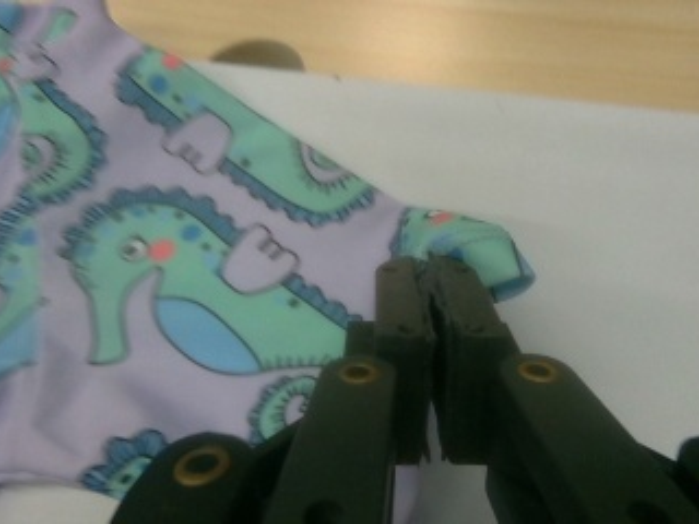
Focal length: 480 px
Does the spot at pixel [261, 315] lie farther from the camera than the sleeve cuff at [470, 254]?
yes
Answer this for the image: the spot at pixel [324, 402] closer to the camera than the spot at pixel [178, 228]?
yes
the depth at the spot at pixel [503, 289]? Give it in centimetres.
10.8 cm
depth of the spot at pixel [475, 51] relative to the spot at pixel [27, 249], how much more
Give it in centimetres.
5.5 cm
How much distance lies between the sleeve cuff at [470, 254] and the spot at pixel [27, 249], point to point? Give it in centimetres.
14.2 cm
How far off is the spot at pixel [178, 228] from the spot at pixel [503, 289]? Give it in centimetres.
10.9 cm
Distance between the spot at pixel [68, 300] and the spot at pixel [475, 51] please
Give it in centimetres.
19.1 cm
